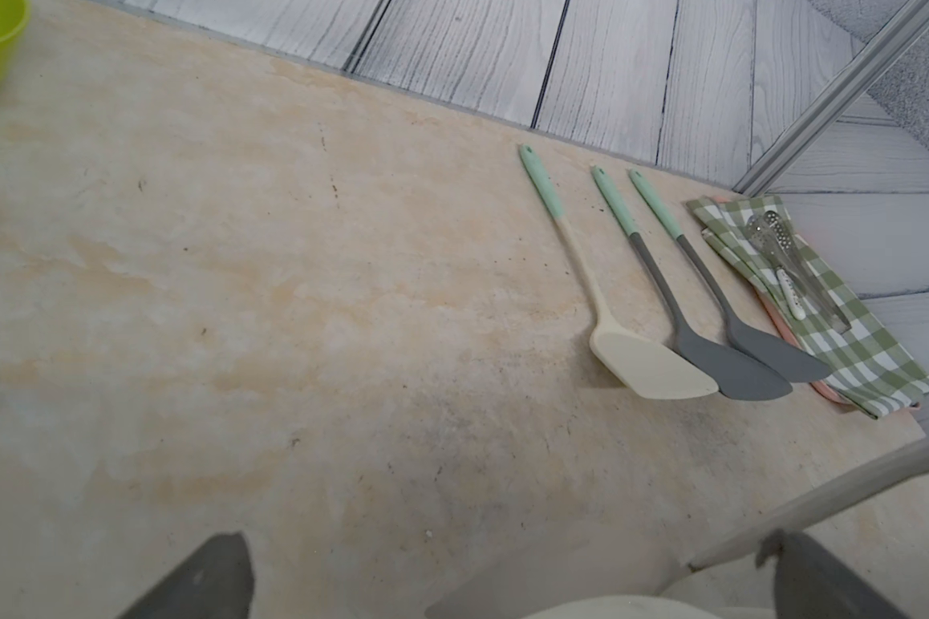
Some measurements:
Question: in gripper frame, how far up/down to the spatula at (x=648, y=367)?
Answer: 0.181 meters down

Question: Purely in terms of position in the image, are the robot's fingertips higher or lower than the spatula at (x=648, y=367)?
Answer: lower

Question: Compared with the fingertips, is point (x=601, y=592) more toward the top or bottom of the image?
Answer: bottom

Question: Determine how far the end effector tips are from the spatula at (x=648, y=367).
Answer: 0.347 meters

